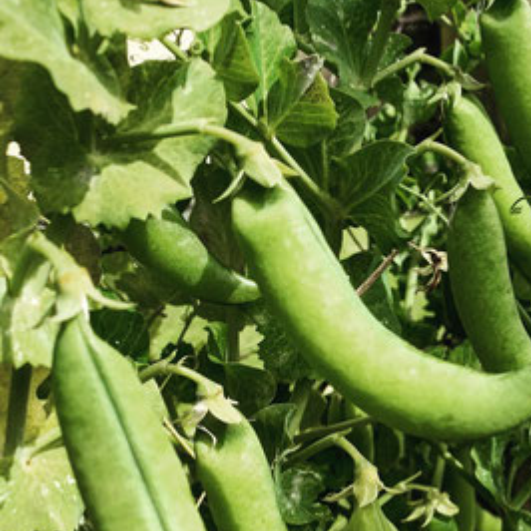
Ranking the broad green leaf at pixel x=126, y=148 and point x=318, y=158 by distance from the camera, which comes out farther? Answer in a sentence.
Of the two, the broad green leaf at pixel x=126, y=148 and point x=318, y=158, the farther is point x=318, y=158.

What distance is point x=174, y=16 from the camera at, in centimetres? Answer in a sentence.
Point x=174, y=16 has a depth from the camera of 28.1 cm.

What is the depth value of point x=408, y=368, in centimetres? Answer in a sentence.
Seen from the camera, point x=408, y=368 lies at a depth of 30.4 cm.

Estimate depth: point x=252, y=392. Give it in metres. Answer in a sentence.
The z-distance from the camera to point x=252, y=392 is 0.361 m.

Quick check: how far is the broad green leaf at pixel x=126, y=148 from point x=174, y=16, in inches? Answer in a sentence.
Between the broad green leaf at pixel x=126, y=148 and point x=174, y=16, the distance is 1.2 in.

